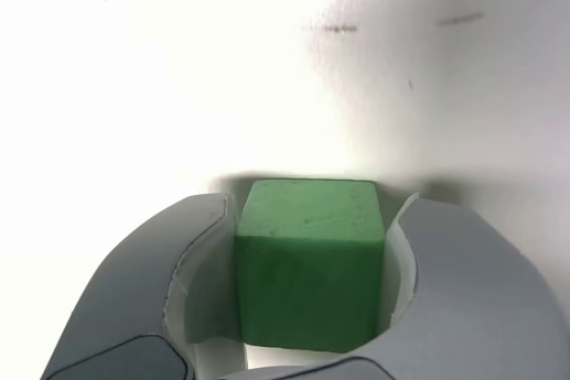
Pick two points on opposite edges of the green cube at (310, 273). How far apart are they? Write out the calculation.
Real size ~ 5.4 cm
Opposite edges: (310, 180), (310, 349)
Size in the image = 349 - 180 = 169 px
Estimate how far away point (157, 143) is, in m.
0.15
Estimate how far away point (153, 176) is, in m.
0.16
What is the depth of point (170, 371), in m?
0.07
